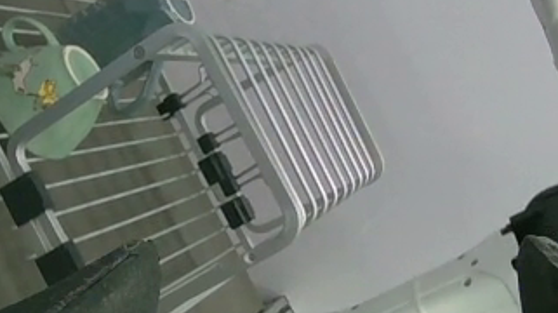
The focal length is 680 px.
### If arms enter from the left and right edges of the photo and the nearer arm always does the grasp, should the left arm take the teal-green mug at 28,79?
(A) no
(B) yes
(B)

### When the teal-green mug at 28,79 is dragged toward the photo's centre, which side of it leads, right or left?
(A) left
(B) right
(B)

